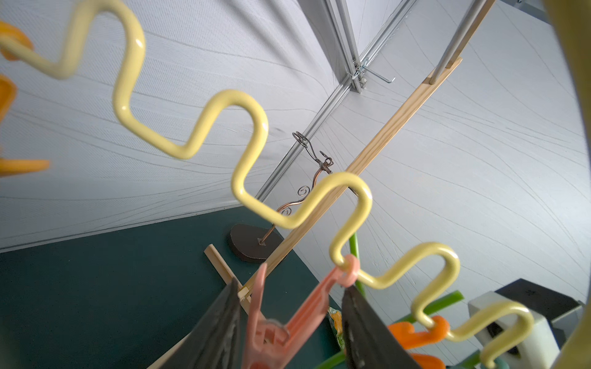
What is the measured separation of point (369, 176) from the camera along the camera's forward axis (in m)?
0.708

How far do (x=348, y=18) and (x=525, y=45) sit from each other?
0.511 metres

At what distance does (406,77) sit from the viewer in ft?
2.155

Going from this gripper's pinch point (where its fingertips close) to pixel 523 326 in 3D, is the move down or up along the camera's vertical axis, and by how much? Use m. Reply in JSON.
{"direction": "down", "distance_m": 0.025}

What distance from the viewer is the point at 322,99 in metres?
0.704

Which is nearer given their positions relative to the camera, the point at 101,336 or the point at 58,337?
the point at 58,337

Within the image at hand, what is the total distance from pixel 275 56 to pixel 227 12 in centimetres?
13.7

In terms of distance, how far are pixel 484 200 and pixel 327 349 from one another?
573mm

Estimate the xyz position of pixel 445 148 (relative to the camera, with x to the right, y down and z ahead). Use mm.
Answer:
(456, -82, 615)

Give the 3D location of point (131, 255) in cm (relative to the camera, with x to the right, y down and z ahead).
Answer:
(-30.4, 13.6, 39.1)

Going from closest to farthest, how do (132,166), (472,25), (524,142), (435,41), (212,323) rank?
(212,323) → (472,25) → (132,166) → (524,142) → (435,41)

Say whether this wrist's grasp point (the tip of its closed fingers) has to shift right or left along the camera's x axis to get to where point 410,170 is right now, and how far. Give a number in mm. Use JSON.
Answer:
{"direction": "right", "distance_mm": 374}

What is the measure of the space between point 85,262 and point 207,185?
280mm

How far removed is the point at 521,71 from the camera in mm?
538

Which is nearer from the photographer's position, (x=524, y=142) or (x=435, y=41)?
(x=524, y=142)

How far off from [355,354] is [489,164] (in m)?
0.725

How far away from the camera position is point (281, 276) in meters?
0.620

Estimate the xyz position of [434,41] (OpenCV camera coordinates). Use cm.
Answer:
(42.8, -38.6, 62.1)

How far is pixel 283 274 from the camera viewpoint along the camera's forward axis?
2.079 ft

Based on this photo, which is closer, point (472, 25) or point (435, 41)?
point (472, 25)

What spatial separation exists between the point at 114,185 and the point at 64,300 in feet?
0.556

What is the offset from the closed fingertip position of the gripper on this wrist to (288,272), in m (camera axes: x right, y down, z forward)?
(-0.013, 0.227, 0.555)

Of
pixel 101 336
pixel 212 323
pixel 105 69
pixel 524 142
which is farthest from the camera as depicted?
pixel 524 142

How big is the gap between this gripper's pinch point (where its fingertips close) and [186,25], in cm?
34.0

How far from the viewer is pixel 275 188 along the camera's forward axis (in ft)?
2.770

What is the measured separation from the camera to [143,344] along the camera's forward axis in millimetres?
312

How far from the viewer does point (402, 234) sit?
0.667 meters
